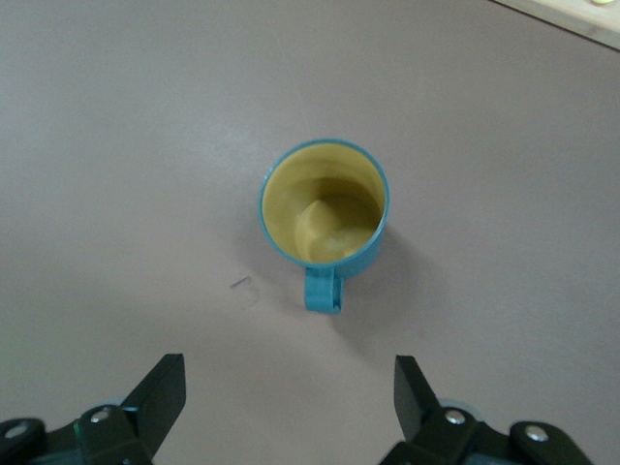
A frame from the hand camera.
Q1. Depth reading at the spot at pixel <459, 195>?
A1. 12.4 inches.

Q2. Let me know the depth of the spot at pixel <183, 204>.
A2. 13.9 inches.

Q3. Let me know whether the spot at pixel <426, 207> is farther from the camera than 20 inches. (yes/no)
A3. No.

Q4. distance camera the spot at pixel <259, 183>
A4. 13.6 inches.

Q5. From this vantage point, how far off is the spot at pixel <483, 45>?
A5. 13.5 inches.

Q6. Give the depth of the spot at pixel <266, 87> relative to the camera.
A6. 14.5 inches.

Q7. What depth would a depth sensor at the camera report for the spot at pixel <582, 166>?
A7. 12.0 inches.

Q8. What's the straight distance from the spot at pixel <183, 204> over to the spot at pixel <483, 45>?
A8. 12.4 inches.

